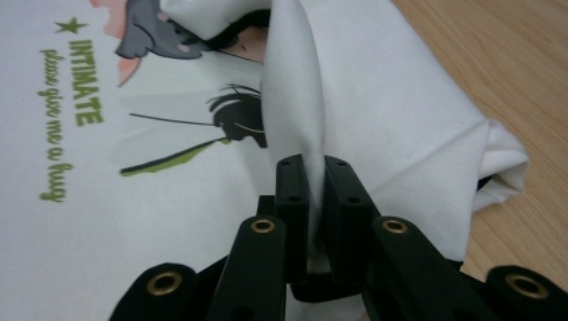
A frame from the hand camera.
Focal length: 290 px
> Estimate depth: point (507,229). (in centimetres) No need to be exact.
13 cm
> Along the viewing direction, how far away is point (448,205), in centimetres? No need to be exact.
10 cm
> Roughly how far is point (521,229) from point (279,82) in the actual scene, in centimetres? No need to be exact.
13 cm
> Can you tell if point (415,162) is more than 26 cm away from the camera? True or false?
false
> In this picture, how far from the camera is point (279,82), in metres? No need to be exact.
0.12 m
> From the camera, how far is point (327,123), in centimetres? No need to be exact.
13 cm
